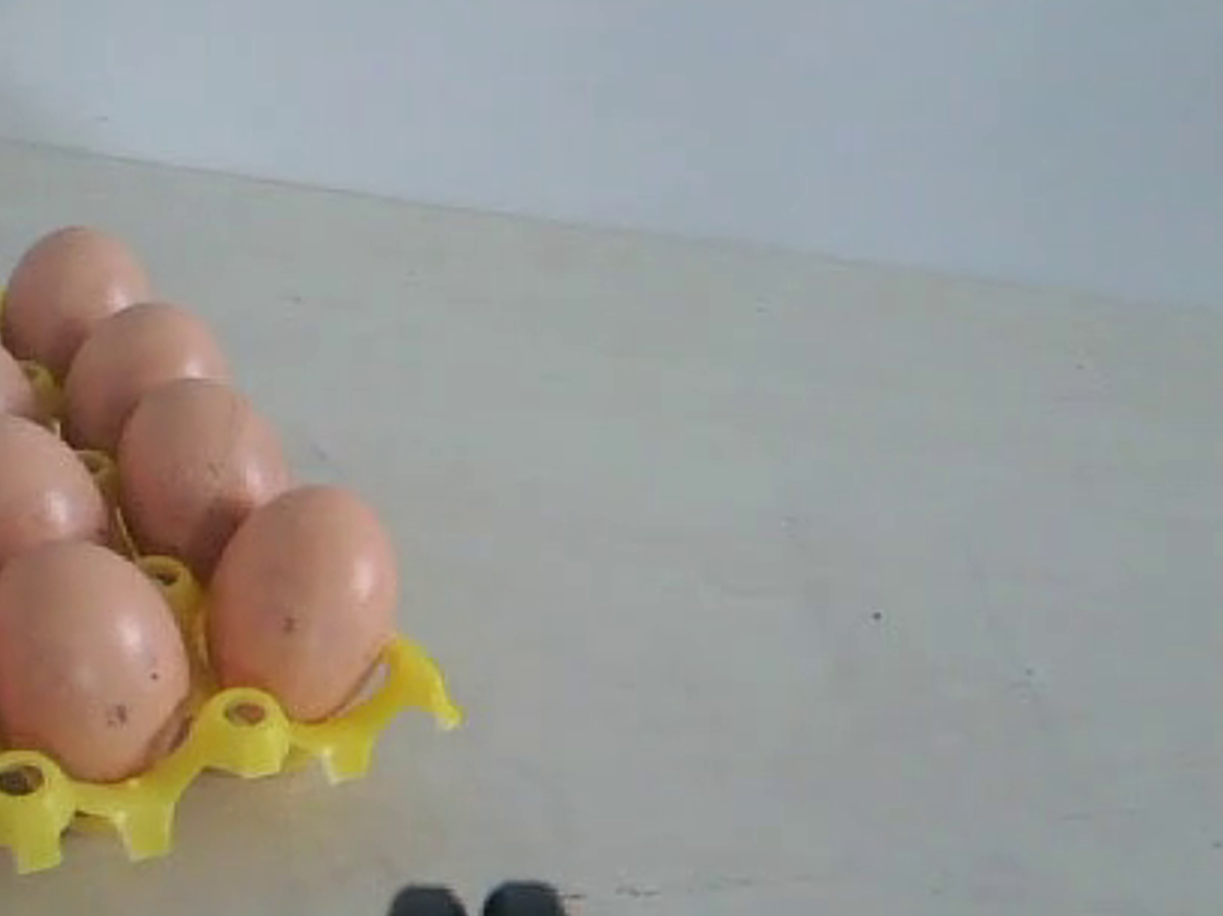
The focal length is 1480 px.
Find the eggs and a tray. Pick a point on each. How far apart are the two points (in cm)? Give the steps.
Eggs: pixel (88, 650), depth ≈ 29.1 cm
Tray: pixel (256, 740), depth ≈ 30.4 cm
Offset in the image plane ≈ 3.6 cm
Depth offset = 30.4 − 29.1 = 1.3 cm
Total distance = √(offset in the image plane² + depth offset²) = √(3.6² + 1.3²) = 3.8 cm
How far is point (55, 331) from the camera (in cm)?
41.3
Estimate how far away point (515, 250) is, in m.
0.637
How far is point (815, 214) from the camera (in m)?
0.666
